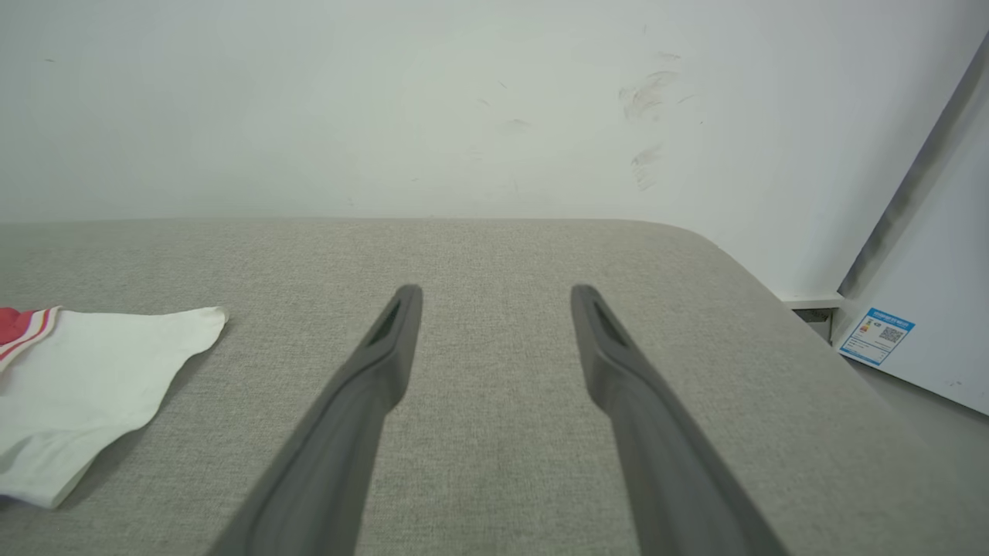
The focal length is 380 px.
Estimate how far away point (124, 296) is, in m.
0.275
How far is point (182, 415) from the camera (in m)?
0.196
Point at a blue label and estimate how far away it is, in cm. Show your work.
Position in the image: (881, 335)
Edges: (859, 322), (892, 350)
Apparent size = √((892 − 859)² + (350 − 322)²) = 43 px
Real size ≈ 8.0 cm
Depth = focal length × real size / apparent size = 380 × 8.0 / 43 = 70.7 cm
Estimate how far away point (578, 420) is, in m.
0.210
